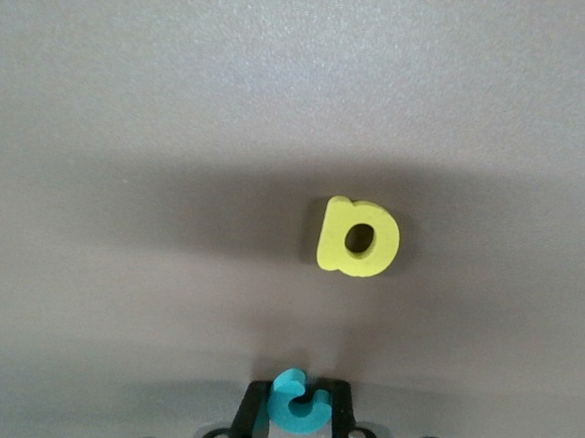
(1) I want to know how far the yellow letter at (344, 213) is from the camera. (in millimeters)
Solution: 127 mm.
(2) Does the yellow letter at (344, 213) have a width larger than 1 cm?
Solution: Yes.
